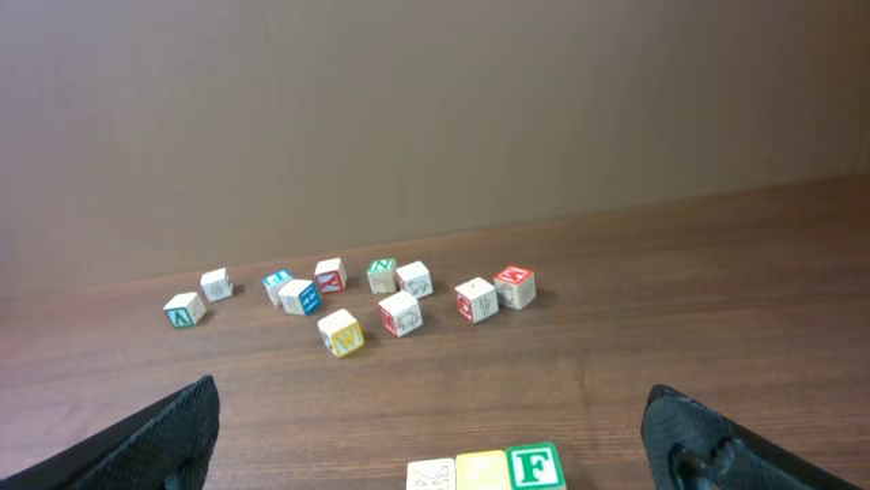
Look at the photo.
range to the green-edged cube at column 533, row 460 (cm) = 25.3
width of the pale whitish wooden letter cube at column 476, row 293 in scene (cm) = 4.1
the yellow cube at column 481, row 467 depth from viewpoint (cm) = 25.5
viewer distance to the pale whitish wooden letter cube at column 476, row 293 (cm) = 42.7
